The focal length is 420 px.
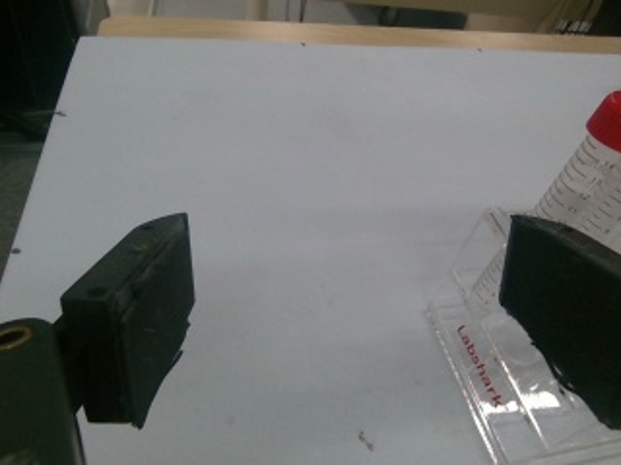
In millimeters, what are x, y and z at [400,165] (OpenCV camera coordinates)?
(64, -48, 300)

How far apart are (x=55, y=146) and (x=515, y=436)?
0.987 feet

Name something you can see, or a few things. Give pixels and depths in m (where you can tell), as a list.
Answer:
- red-capped tube (604, 159): 0.127 m
- clear rack (499, 388)

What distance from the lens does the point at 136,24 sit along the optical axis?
43.7cm

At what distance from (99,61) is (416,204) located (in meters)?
0.280

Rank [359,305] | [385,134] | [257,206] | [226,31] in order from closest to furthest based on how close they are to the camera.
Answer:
[359,305] < [257,206] < [385,134] < [226,31]

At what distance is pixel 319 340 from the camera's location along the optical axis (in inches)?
7.83

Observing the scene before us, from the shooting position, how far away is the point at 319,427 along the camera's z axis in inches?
6.76

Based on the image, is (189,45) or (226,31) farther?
(226,31)

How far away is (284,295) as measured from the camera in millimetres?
213

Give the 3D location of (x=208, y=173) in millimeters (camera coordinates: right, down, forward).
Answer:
(-65, -38, 267)

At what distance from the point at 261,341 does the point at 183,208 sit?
0.096m

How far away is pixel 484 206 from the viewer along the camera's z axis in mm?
282

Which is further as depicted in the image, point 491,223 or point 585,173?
point 491,223

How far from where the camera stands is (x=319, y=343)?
0.197 metres

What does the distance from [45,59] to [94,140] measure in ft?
4.036

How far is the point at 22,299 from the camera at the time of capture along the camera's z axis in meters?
0.192

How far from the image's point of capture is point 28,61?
3.882 ft
